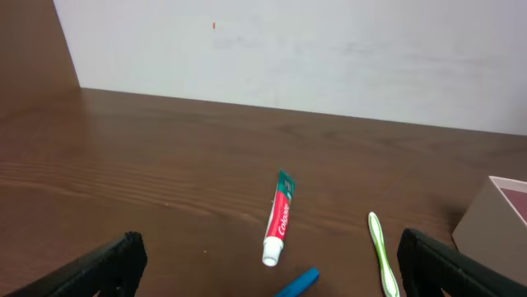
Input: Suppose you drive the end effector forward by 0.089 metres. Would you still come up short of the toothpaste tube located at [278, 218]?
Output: yes
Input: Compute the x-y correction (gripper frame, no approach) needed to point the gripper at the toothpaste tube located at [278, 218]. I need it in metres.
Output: In the gripper's frame, pointing the fingers straight at the toothpaste tube located at [278, 218] calls for a shift of 0.015 metres right and 0.132 metres down.
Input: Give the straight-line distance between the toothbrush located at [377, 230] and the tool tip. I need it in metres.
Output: The Euclidean distance from the gripper fingertips to the toothbrush located at [377, 230] is 0.260 metres.
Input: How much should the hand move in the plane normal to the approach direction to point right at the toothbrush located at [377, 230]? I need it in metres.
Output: The alignment correction needed for the toothbrush located at [377, 230] in the end effector's frame is 0.131 metres right and 0.150 metres down.
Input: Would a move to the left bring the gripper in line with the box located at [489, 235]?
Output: no
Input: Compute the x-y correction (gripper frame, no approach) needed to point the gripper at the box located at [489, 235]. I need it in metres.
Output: The sideways and vertical offset from the gripper's axis to the box located at [489, 235] is 0.212 metres right and 0.111 metres down.
